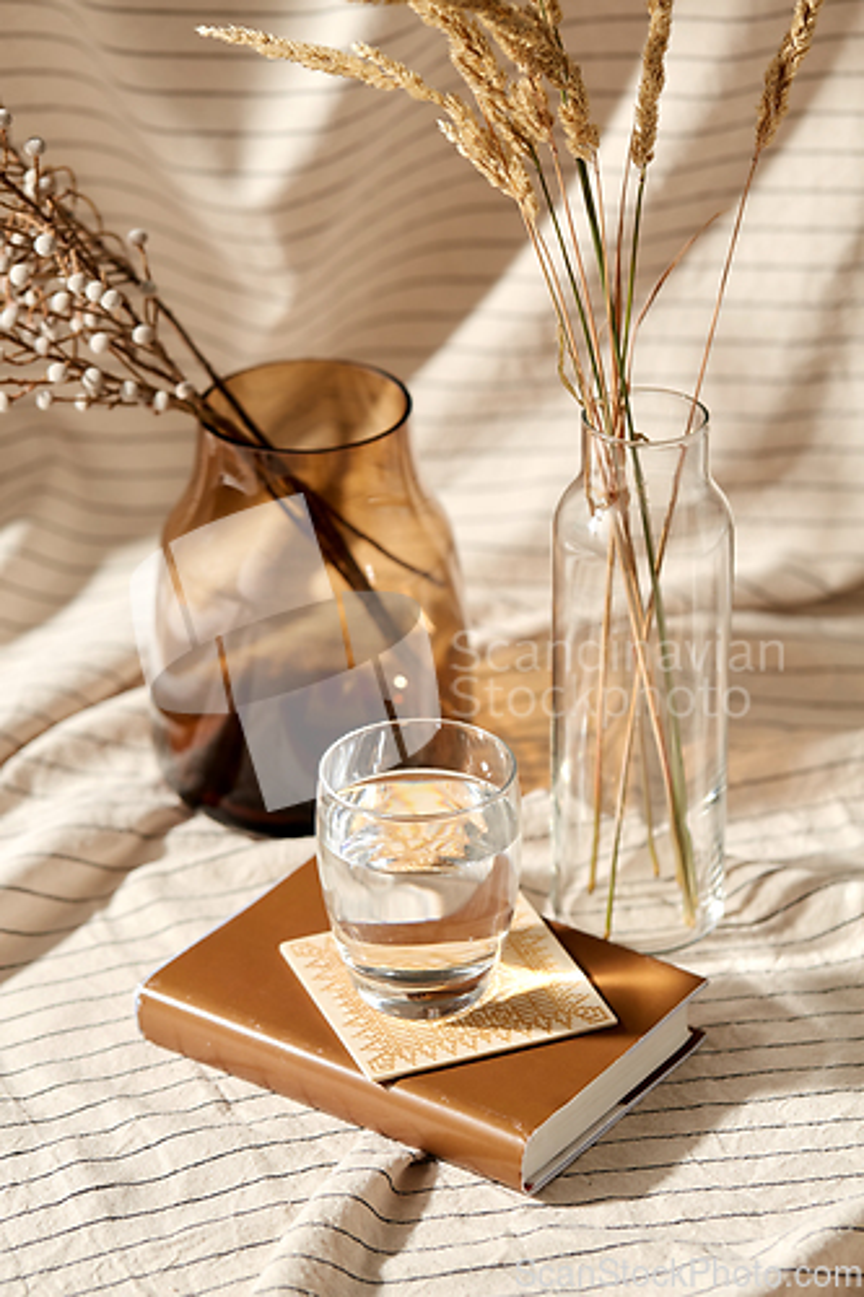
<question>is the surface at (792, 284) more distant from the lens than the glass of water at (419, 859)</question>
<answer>yes</answer>
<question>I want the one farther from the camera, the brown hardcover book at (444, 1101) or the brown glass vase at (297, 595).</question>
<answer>the brown glass vase</answer>
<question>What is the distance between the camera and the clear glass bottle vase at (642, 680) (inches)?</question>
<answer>about 32.9 inches</answer>
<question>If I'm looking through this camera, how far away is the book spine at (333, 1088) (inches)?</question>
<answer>about 30.1 inches</answer>
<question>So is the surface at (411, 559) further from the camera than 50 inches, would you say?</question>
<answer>no</answer>
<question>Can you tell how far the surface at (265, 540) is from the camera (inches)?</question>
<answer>about 35.0 inches</answer>
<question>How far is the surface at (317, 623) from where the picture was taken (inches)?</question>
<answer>about 35.0 inches</answer>
